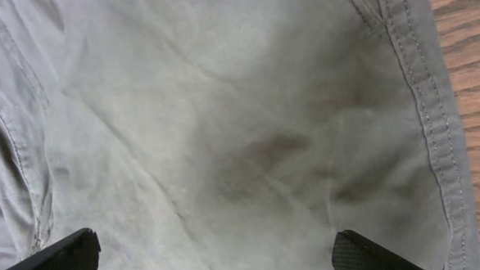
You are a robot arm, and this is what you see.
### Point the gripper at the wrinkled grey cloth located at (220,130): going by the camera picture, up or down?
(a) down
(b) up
b

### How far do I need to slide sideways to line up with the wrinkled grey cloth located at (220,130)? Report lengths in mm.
Right by 3 mm

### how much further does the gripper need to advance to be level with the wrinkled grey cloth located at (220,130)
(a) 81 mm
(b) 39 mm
a

